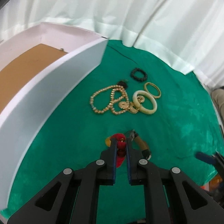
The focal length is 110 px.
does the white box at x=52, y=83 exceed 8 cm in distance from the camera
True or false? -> true
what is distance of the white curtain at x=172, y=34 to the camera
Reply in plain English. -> Maybe 39.8 cm.
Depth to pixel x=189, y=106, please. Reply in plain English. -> Pixel x=189, y=106 sits about 36.7 cm away.
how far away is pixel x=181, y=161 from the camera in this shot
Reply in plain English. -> Maybe 21.8 cm.
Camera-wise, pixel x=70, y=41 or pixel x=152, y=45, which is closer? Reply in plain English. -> Pixel x=70, y=41 is nearer.
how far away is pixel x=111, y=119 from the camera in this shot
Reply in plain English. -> Maybe 23.0 cm.
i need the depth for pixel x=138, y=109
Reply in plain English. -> Estimated at 26.1 cm.
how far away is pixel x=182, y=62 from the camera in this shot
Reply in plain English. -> Close to 48.9 cm.
